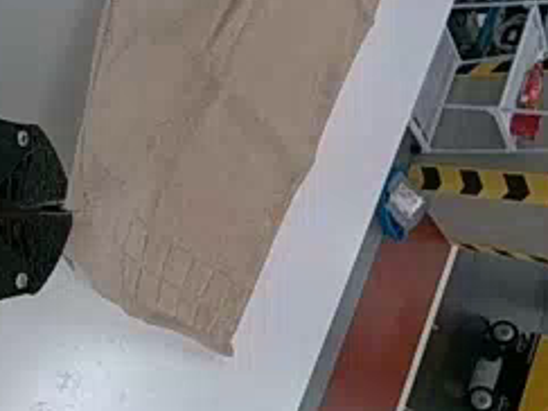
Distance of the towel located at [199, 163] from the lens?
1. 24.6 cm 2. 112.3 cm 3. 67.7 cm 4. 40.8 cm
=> 4
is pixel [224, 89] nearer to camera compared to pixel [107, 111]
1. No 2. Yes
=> 1
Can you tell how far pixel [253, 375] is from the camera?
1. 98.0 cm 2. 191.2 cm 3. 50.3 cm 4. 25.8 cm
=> 3
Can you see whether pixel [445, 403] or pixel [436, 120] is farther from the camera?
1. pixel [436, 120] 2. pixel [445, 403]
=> 2
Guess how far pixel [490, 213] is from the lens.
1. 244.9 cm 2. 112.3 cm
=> 1
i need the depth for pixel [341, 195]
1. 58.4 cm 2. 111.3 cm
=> 1
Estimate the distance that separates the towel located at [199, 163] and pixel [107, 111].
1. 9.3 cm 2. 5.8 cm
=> 1
